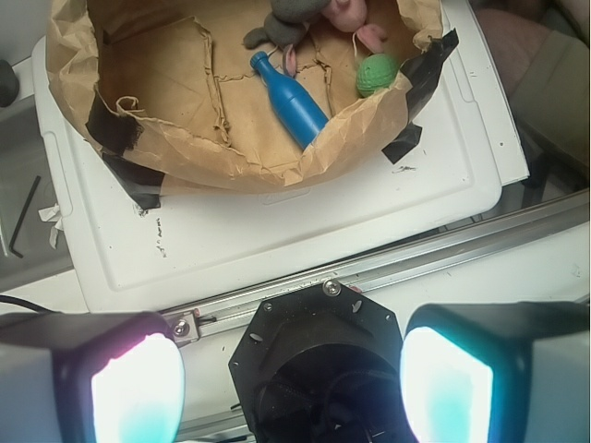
> Where in the image can you see a bottle?
x=289, y=99
